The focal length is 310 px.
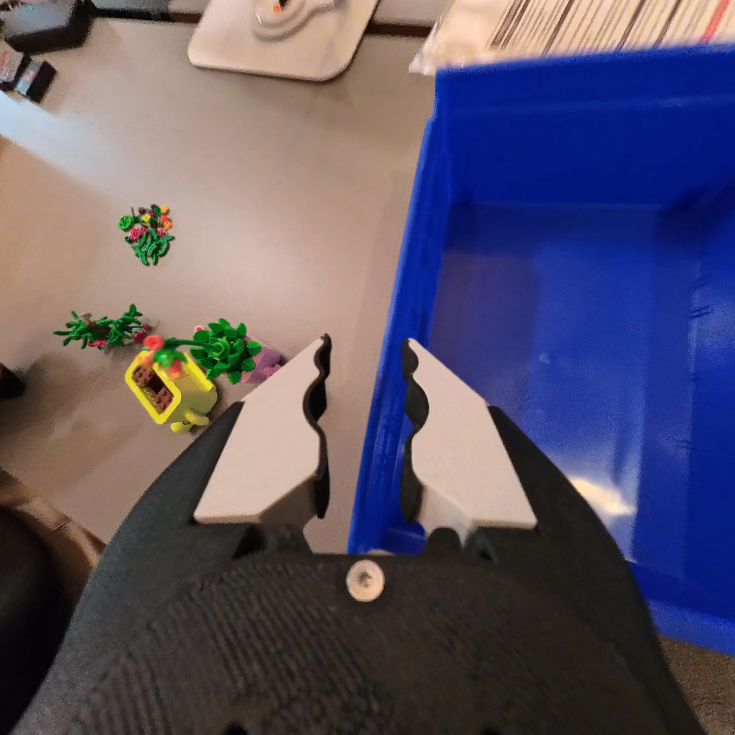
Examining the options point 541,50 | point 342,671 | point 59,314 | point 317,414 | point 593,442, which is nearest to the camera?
point 342,671

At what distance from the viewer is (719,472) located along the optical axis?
0.186 m

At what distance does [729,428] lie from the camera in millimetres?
185

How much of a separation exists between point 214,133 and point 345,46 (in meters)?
0.172

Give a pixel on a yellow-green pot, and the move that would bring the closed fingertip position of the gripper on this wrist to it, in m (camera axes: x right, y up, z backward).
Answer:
(171, 394), offset (-0.165, -0.037, -0.106)

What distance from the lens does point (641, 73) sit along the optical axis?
0.164 meters

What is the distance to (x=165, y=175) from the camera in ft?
1.187

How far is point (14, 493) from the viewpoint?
0.360 metres

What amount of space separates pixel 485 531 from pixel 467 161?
0.260 metres

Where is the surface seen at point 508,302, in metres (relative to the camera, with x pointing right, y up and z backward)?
(0.115, 0.053, -0.251)

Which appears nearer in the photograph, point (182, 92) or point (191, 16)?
point (182, 92)

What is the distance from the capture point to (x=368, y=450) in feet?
0.516

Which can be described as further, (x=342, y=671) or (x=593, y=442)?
(x=593, y=442)

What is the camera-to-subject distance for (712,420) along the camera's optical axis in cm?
19.6

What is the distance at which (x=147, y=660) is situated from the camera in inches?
1.64

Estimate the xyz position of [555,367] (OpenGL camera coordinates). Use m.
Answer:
(0.144, 0.000, -0.235)

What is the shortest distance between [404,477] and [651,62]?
0.243m

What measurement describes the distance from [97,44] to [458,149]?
0.576m
